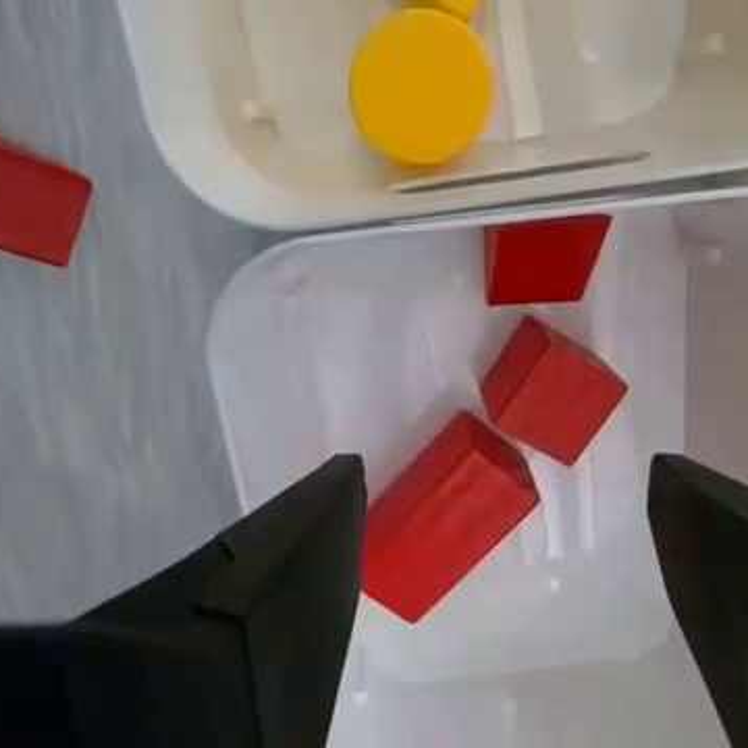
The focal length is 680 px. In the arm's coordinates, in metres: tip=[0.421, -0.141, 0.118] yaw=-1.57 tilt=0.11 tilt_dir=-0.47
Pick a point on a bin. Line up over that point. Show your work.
Bin: at (632, 593)
Going straight down, the gripper lands at: (449, 337)
Offset right in the picture ~ 0.072 m
Offset up in the picture ~ -0.100 m
Picture right, in the arm's axes = (cos(yaw), sin(yaw)) = (cos(-1.57), sin(-1.57)) = (0.001, -1.000)
Picture up, in the arm's axes = (-sin(yaw), cos(yaw)) = (1.000, 0.001)
Move = offset right * picture right + offset up * picture up = 0.072 * (0.001, -1.000) + (-0.100) * (1.000, 0.001) = (-0.100, -0.072) m
New position = tip + move = (0.421, -0.141) + (-0.100, -0.072) = (0.321, -0.213) m
Length of the move = sqrt((-0.100)**2 + (-0.072)**2) = 0.123 m
Lined up before the move (within 0.02 m)? 0.123 >= 0.02, so no
